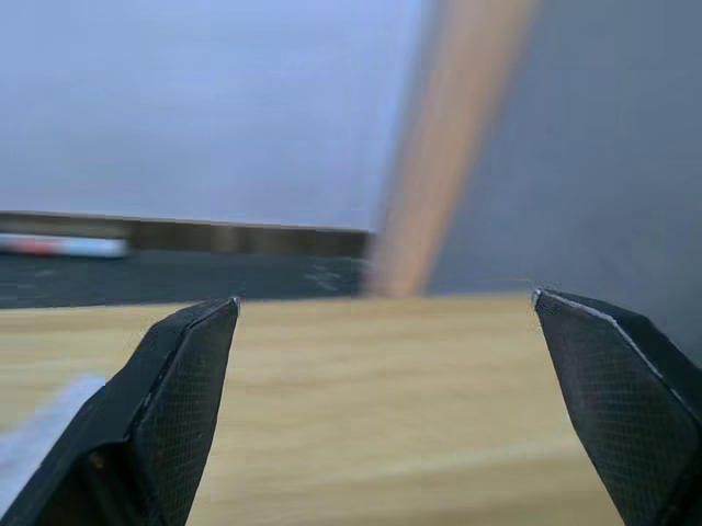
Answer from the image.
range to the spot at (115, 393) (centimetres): 6.3
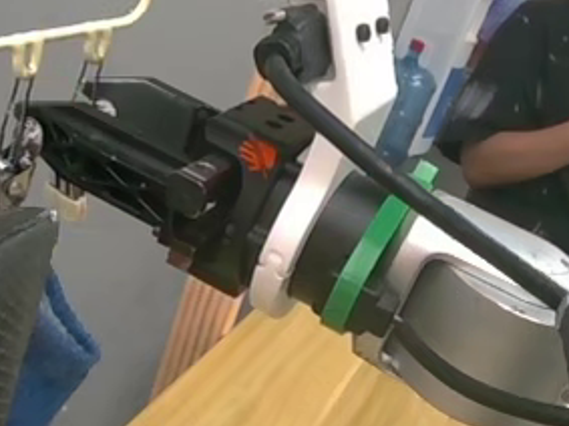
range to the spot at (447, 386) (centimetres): 23.8
